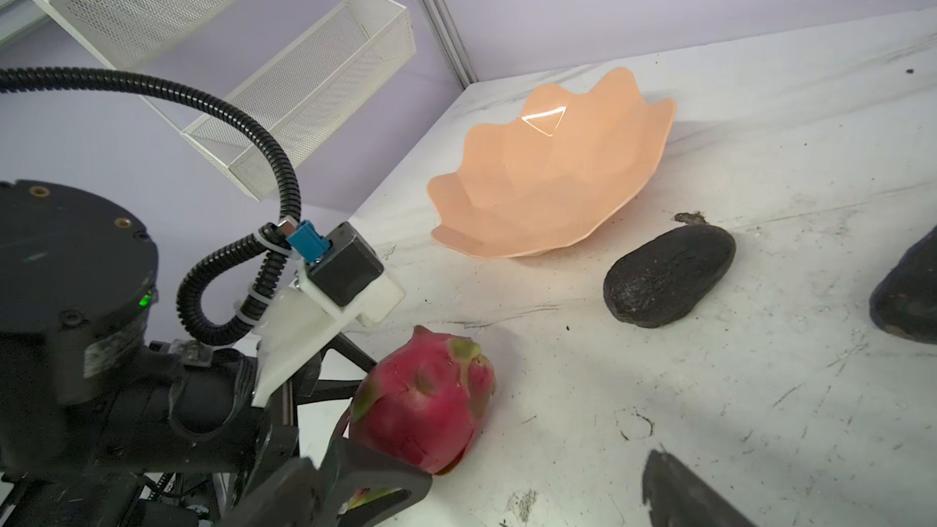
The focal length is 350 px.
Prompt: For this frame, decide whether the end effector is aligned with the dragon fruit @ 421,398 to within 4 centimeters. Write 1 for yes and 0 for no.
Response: 0

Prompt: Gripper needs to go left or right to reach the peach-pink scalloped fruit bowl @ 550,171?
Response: Pretty sure it's right.

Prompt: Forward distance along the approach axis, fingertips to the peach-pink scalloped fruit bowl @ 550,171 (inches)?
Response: It's 14.8 inches.

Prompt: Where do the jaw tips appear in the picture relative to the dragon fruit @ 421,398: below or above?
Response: In the picture, the jaw tips are below the dragon fruit @ 421,398.

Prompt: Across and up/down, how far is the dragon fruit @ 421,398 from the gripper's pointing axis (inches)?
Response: Shift 1.4 inches to the left and 2.8 inches down.

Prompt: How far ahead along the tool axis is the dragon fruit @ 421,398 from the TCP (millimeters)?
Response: The dragon fruit @ 421,398 is 98 millimeters ahead.

